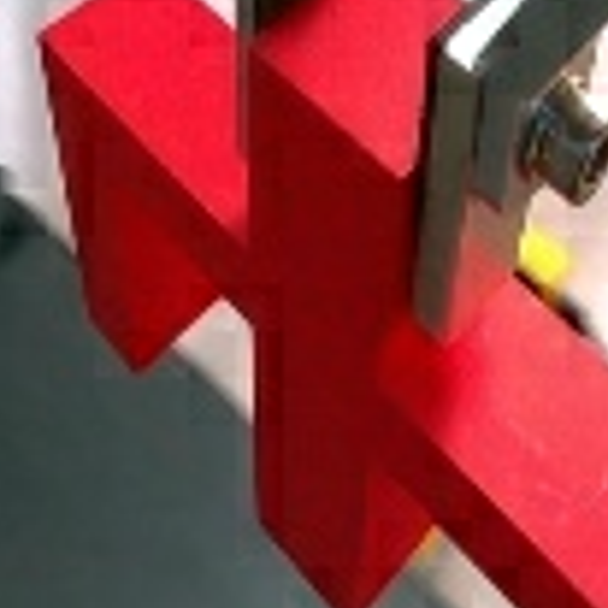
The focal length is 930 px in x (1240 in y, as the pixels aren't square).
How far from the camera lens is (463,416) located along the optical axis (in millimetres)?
146

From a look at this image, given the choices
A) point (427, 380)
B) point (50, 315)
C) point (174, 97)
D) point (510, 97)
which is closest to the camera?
point (510, 97)

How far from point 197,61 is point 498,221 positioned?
0.08 meters

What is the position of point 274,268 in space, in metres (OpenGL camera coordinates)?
(-0.005, 0.004, -0.156)

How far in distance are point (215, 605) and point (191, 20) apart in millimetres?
395

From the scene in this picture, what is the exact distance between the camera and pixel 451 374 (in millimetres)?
150

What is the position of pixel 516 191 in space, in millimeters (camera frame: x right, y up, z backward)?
(27, 10, -116)

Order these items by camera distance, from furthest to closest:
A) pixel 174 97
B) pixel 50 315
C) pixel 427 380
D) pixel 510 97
pixel 50 315, pixel 174 97, pixel 427 380, pixel 510 97

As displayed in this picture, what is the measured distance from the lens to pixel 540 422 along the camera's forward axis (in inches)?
5.75

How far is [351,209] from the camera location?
13.4 cm

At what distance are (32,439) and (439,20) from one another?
50.5 cm

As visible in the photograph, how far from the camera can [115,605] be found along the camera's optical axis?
1.775 ft

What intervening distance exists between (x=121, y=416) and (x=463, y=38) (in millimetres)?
523

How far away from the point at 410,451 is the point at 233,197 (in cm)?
4.8

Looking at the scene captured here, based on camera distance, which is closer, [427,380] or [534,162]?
[534,162]

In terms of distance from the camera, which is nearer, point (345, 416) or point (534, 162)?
point (534, 162)

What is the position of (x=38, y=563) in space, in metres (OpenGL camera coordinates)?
(-0.160, -0.118, -0.551)

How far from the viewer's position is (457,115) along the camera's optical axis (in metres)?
0.11

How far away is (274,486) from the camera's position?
192mm

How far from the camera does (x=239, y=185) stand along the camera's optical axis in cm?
17.0

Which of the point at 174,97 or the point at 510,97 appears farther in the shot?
the point at 174,97

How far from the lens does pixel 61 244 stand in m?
0.68
